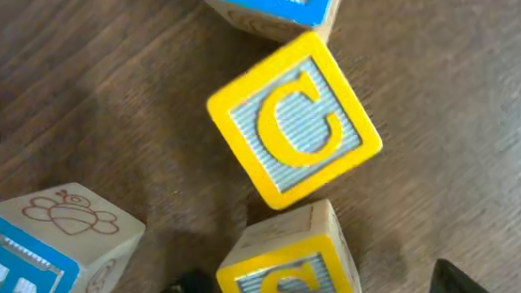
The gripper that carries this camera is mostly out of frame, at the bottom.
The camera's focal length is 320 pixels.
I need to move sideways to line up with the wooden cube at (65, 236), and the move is 67 millimetres to the left.
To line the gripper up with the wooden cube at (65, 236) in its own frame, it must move 17 millimetres up.
